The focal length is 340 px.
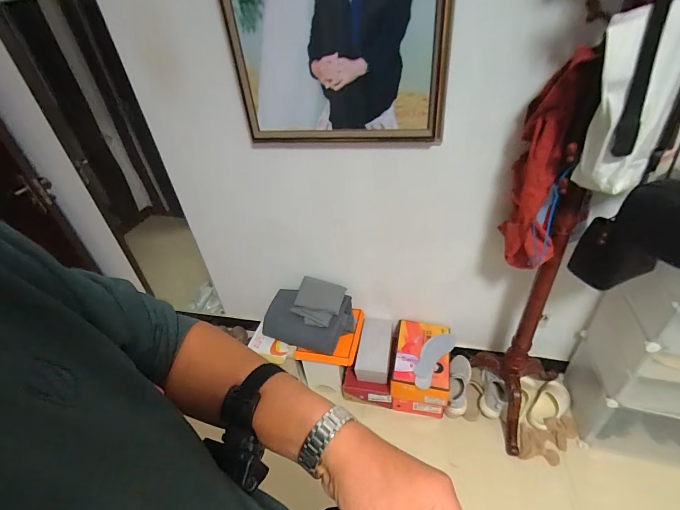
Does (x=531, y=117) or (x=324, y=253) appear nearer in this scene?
(x=531, y=117)

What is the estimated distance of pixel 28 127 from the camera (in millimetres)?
1430

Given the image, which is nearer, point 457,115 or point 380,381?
point 457,115

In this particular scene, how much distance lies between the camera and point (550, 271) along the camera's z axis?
43.22 inches

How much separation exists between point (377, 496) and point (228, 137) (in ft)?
4.237

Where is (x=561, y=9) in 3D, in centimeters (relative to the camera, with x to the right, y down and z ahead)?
(59.0, -65.2, 89.8)

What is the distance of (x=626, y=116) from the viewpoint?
68.5cm

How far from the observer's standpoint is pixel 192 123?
51.93 inches

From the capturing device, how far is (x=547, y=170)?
2.940 feet

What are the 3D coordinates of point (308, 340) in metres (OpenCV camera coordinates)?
(-0.136, 0.362, 1.433)

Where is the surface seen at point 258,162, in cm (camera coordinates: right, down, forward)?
(-32.4, -36.8, 134.3)

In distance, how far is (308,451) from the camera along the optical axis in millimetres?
297

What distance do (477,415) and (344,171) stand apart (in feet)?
3.686

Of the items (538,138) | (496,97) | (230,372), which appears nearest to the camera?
(230,372)

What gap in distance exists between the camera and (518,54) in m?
0.993

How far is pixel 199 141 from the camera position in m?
1.374

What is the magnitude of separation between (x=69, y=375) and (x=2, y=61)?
5.819ft

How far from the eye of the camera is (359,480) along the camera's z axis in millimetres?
266

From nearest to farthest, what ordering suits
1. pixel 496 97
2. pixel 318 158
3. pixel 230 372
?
pixel 230 372, pixel 496 97, pixel 318 158

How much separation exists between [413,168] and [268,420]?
107.4 cm

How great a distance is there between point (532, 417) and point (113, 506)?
1.587 metres

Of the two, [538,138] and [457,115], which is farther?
[457,115]

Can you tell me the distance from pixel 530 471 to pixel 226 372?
1416 mm
